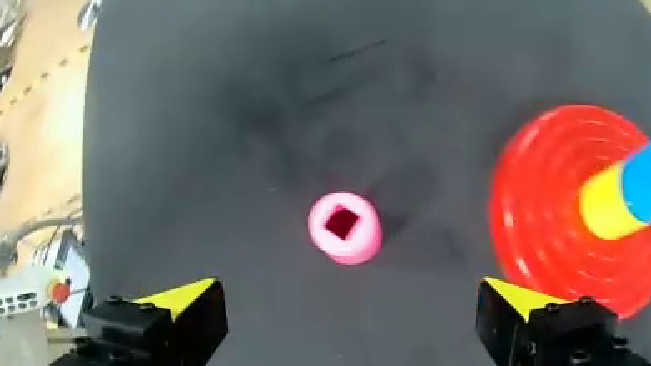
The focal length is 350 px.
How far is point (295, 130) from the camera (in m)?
0.267
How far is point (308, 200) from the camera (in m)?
0.248
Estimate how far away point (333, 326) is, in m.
0.218
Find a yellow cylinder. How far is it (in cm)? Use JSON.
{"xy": [603, 207], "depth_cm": 18.9}
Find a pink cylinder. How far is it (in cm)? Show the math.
Location: (343, 222)
Edges: (308, 228), (380, 228)
Span in pixels = 380 − 308 = 72 px
Actual span ≈ 3.9 cm
Depth = focal length × actual span ÷ span in pixels = 350 × 3.9 ÷ 72 = 19.0 cm
